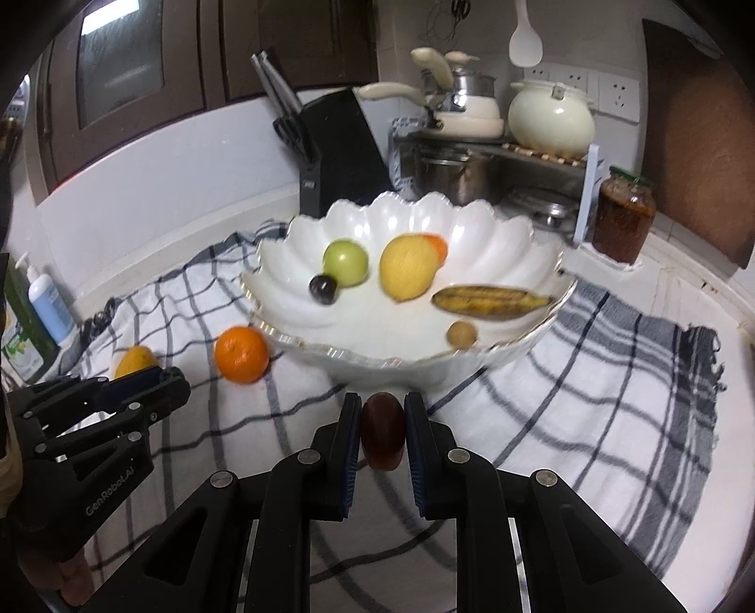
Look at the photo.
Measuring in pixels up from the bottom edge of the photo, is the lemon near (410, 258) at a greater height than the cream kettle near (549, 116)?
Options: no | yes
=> no
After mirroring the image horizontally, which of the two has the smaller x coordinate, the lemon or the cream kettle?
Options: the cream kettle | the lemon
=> the cream kettle
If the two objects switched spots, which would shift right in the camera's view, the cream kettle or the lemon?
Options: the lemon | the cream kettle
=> the lemon
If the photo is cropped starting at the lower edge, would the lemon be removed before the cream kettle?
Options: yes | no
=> yes
